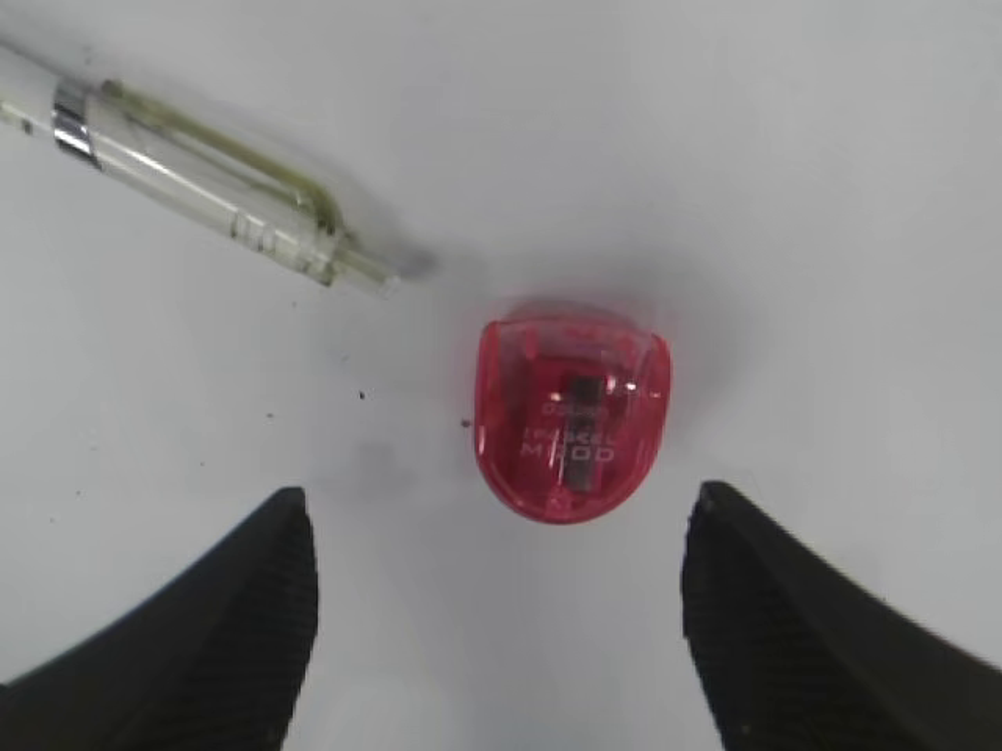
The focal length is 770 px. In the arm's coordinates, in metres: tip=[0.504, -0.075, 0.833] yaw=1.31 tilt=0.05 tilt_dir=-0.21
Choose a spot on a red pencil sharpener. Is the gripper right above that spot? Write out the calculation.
Red pencil sharpener: pixel (573, 409)
Spot straight below the gripper: (494, 420)
Offset right in the image: about 0.015 m
Offset up in the image: about 0.002 m
Image right, in the arm's axes = (cos(yaw), sin(yaw)) = (cos(1.31), sin(1.31)) = (0.258, 0.966)
Image up, in the arm's axes = (-sin(yaw), cos(yaw)) = (-0.966, 0.258)
Move = offset right * image right + offset up * image up = 0.015 * (0.258, 0.966) + 0.002 * (-0.966, 0.258) = (0.002, 0.015) m
New position = tip + move = (0.504, -0.075) + (0.002, 0.015) = (0.506, -0.060) m
Length of the move = sqrt(0.002^2 + 0.015^2) = 0.015 m
Lined up (within 0.02 m)? 0.015 < 0.02, so yes
